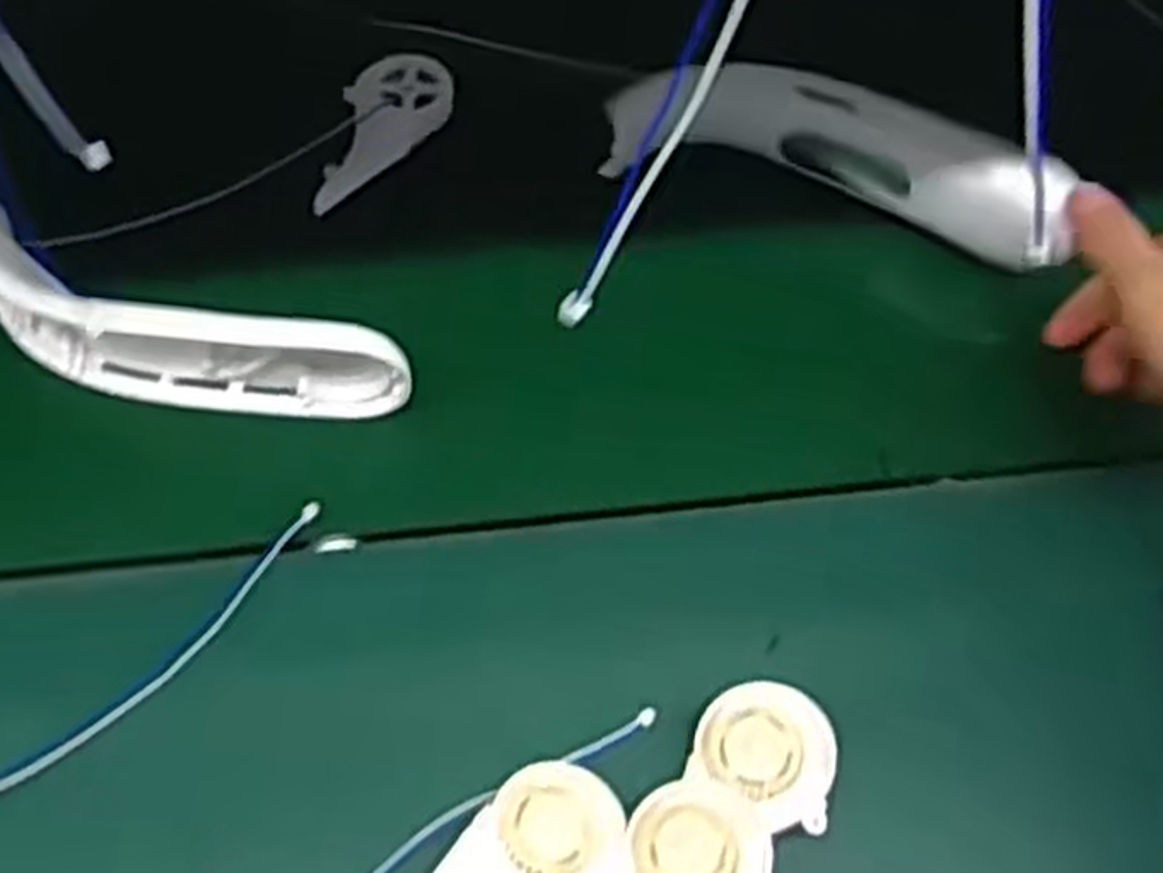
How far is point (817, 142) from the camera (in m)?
0.51
